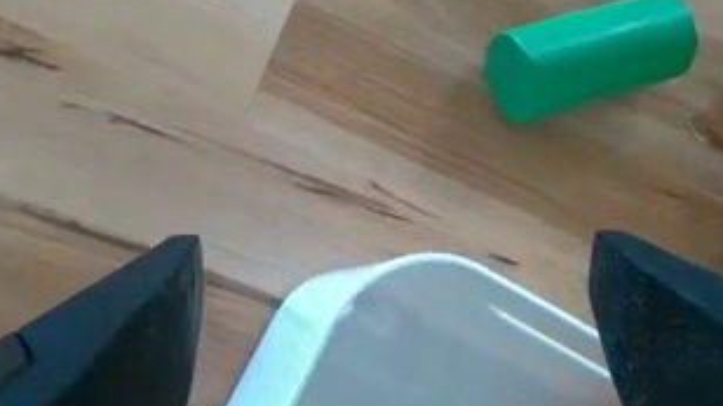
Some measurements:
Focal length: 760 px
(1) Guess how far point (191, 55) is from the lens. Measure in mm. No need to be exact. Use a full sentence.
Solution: From the viewpoint of this photo, point (191, 55) is 231 millimeters away.
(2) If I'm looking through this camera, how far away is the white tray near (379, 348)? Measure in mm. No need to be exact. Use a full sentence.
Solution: Seen from the camera, the white tray near (379, 348) lies at a depth of 245 millimeters.
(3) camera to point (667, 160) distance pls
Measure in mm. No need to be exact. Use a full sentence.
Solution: Relative to the camera, point (667, 160) sits at a depth of 279 millimeters.
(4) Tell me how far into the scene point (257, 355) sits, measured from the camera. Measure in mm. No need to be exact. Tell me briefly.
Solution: Point (257, 355) sits 233 millimeters from the camera.
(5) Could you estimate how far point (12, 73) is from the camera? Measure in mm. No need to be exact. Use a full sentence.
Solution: From the look of it, point (12, 73) is 217 millimeters from the camera.
